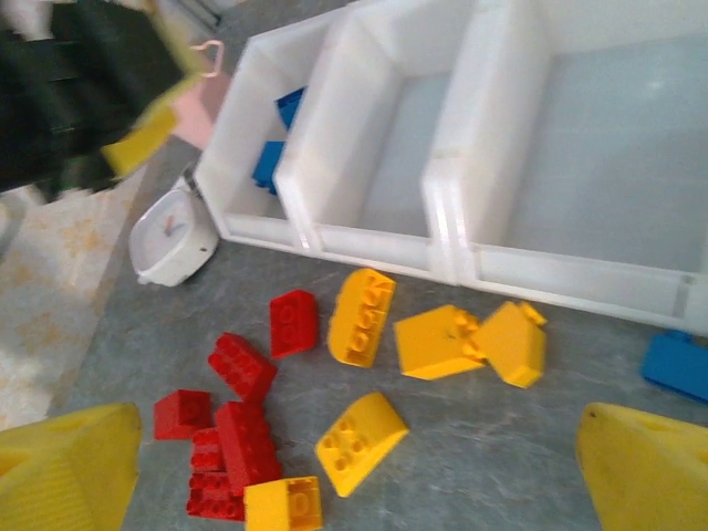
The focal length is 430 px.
> Suppose someone at the camera is told the blue lego @ 675,362 is leftward of the yellow brick @ 370,428. Were they told the truth?
no
> If the arm must stay on the far side of the yellow brick @ 370,428 from the blue lego @ 675,362, which side of the yellow brick @ 370,428 should it be on, left or right?
left
